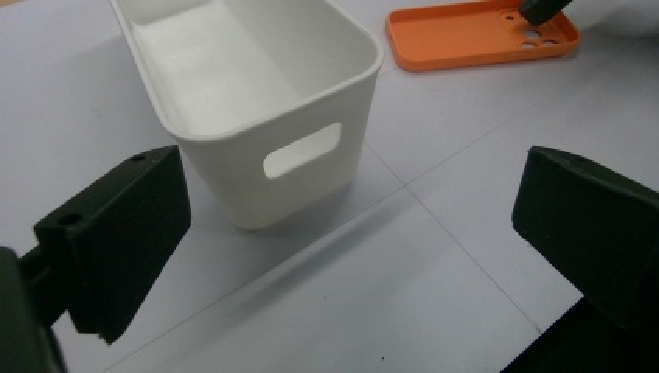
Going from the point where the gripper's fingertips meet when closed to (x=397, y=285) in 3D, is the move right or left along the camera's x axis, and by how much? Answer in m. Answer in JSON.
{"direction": "right", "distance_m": 0.032}

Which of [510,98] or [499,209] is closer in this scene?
[499,209]

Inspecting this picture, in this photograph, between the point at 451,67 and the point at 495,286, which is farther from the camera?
the point at 451,67

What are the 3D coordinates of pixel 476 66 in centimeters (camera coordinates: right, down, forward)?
(12.2, -10.1, 28.0)

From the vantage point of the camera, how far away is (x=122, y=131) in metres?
0.250

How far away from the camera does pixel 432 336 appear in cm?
17.2

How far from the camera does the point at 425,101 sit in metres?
0.260

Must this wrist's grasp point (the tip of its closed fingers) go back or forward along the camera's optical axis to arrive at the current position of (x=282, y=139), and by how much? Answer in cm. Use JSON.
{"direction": "forward", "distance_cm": 3.1}

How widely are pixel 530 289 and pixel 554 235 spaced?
133 millimetres

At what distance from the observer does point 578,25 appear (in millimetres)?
308

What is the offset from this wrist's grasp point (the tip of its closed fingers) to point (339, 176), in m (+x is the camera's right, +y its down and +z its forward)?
(0.001, -0.002, 0.093)

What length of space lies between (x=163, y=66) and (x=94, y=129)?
0.076 m

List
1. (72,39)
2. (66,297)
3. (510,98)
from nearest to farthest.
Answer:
(66,297) → (510,98) → (72,39)

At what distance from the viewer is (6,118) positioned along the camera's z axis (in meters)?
0.258

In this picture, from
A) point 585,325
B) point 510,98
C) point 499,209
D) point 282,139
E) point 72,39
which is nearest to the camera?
point 282,139

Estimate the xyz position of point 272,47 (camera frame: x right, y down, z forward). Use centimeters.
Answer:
(-4.7, -11.4, 27.5)

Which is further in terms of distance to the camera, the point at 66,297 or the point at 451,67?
the point at 451,67

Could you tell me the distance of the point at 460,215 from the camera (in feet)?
0.683

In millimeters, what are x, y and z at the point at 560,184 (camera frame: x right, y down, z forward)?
(49, -1, 71)

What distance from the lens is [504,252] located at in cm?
19.5

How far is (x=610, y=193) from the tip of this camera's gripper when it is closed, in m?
0.066

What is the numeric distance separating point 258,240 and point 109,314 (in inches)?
5.48

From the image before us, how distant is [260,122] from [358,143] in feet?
0.230

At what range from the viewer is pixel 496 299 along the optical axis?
0.181m

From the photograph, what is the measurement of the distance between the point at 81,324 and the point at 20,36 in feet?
1.268

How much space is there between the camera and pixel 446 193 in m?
0.217

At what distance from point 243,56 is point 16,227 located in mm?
199
